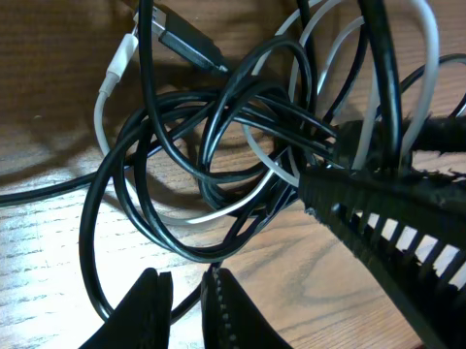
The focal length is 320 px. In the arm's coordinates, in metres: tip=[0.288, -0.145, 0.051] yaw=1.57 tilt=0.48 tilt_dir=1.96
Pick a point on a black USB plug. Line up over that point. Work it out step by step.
Black USB plug: at (182, 38)
Going straight down, the gripper lands at: (144, 233)
Error right in the image ≈ 0.022 m
Error up in the image ≈ 0.077 m
Image right, in the arm's axes = (cos(yaw), sin(yaw)) = (cos(1.57), sin(1.57)) = (0.001, 1.000)
Image up, in the arm's axes = (-sin(yaw), cos(yaw)) = (-1.000, 0.001)
Move = error right · image right + error up · image up = 0.022 · (0.001, 1.000) + 0.077 · (-1.000, 0.001) = (-0.077, 0.022) m
New position = tip + move = (0.288, -0.145) + (-0.077, 0.022) = (0.211, -0.123) m
Distance to move = √((-0.077)² + 0.022²) = 0.080 m
Lined up before the move (within 0.02 m)? 0.080 ≥ 0.02, so no
